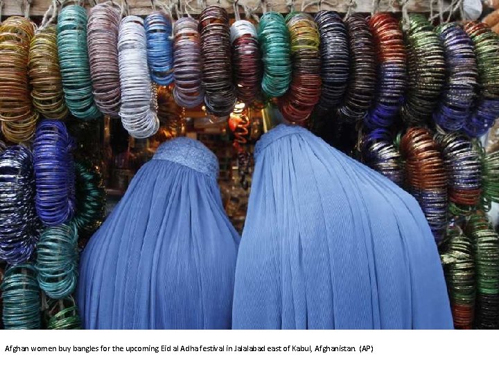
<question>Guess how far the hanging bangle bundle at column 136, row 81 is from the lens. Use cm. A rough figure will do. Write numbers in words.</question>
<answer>one hundred thirty-six centimetres</answer>
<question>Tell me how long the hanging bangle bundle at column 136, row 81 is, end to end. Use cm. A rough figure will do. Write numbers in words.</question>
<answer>twenty-eight centimetres</answer>
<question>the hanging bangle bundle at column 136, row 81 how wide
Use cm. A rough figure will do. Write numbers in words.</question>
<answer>seven centimetres</answer>
